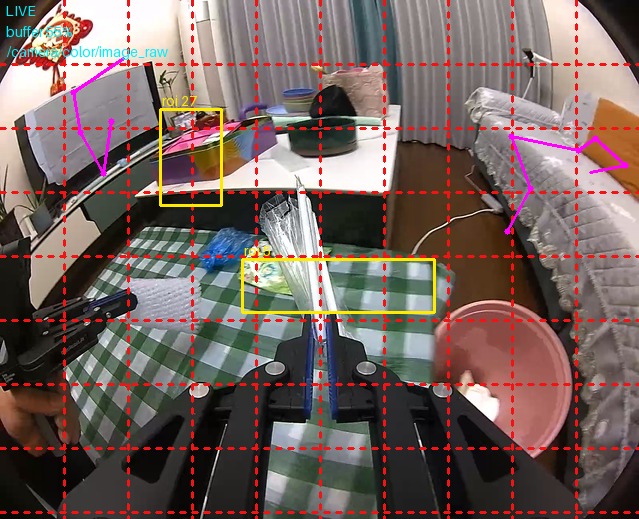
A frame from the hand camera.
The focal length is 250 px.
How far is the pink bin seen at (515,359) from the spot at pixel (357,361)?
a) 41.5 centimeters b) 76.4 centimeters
a
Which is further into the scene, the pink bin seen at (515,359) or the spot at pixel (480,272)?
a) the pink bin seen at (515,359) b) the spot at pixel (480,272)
b
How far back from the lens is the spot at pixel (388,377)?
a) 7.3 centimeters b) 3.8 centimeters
a
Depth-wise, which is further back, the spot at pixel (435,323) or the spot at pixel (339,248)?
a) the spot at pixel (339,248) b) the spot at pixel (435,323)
a
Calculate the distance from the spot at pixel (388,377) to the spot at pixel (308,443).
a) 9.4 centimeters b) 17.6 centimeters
b
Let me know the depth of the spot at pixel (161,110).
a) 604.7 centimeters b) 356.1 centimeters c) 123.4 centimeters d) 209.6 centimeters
c
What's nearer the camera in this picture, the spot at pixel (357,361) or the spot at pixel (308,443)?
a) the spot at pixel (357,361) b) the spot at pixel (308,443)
a
